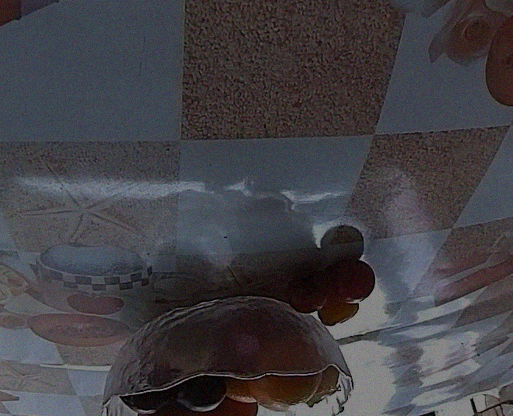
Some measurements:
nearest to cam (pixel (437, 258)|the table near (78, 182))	table near (78, 182)
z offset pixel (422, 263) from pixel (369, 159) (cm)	6.9
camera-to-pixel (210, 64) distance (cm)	12.9
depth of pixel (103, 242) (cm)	18.3
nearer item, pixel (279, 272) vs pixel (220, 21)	pixel (220, 21)
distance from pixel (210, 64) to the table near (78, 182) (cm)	6.4
